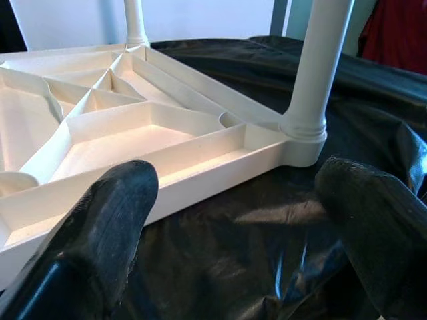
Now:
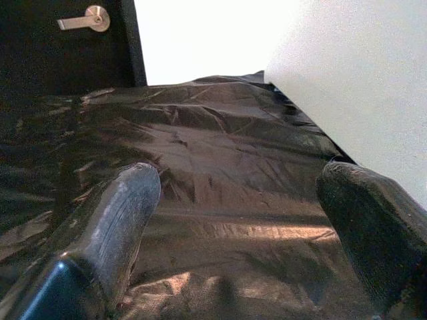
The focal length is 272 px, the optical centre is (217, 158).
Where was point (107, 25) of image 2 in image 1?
out of view
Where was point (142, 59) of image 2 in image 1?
[20, 31]
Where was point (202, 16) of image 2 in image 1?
out of view
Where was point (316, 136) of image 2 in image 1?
hidden
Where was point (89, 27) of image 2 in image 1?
out of view
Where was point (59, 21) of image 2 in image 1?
out of view
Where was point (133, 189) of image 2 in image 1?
on the gripper
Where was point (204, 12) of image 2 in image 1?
out of view
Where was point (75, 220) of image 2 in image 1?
on the gripper
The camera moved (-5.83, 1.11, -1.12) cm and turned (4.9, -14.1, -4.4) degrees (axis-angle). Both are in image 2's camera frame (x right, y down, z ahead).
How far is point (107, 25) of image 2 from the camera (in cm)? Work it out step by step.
Match in image 1: out of view, so can't triangulate
Depth ≈ 69.9 cm
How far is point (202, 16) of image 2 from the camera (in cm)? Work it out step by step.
Match in image 1: out of view, so can't triangulate
Depth ≈ 73.6 cm
